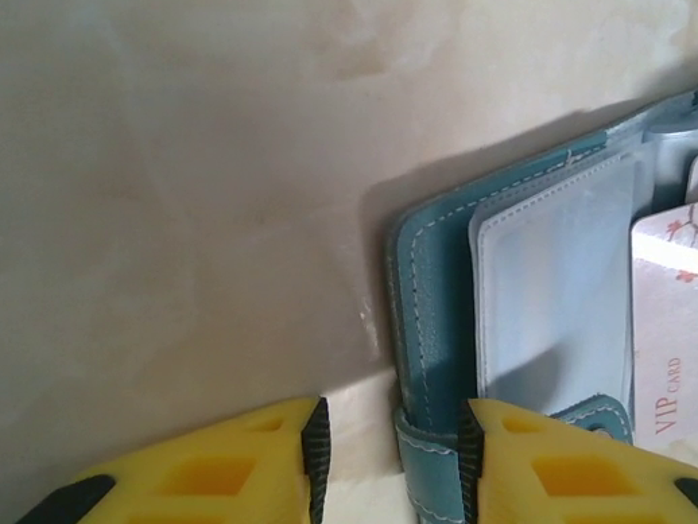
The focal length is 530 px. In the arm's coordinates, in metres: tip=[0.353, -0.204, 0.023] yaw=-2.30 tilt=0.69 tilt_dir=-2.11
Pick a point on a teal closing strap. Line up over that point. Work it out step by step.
Teal closing strap: at (439, 481)
Going straight down, the gripper lands at: (365, 399)
Error right in the picture: about 0.008 m
Error up in the picture: about -0.015 m
Picture right, in the arm's axes = (cos(yaw), sin(yaw)) = (cos(-2.30), sin(-2.30)) = (-0.666, -0.746)
Picture up, in the arm's axes = (-sin(yaw), cos(yaw)) = (0.746, -0.666)
Move = error right * picture right + error up * picture up = 0.008 * (-0.666, -0.746) + (-0.015) * (0.746, -0.666) = (-0.017, 0.004) m
Target = tip + move = (0.353, -0.204) + (-0.017, 0.004) = (0.336, -0.200) m
Distance to move = sqrt((-0.017)^2 + 0.004^2) = 0.017 m
Lined up already (within 0.02 m)? 0.017 < 0.02, so yes
